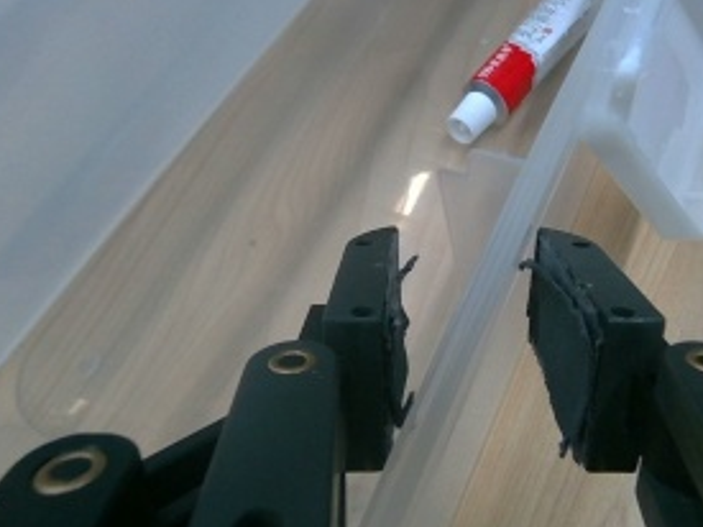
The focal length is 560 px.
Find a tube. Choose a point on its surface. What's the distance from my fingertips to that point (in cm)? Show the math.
Where the fingertips would meet: at (476, 294), depth ≈ 11.2 cm
Tube: at (548, 34), depth ≈ 23.3 cm
Forward = object depth - fingertip depth = 23.3 - 11.2 = 12.1 cm
Right of the fingertips ≈ 4.1 cm
Down from the fingertips ≈ -10.7 cm
Total distance = √(forward² + right² + down²) = √(12.1² + 4.1² + (-10.7)²) = 16.7 cm
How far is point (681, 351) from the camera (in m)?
0.074
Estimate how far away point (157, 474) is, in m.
0.063
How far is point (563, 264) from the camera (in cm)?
9.2
